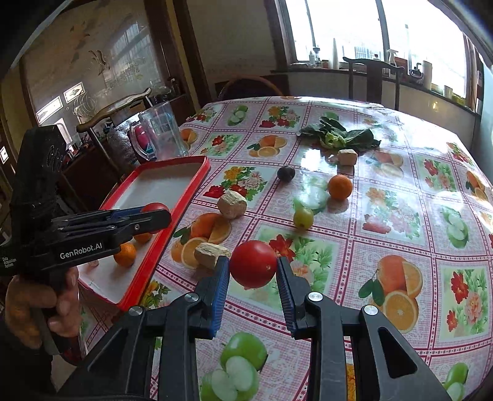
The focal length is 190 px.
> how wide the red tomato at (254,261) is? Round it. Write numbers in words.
Three centimetres.
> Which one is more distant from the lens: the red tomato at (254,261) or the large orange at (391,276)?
The large orange.
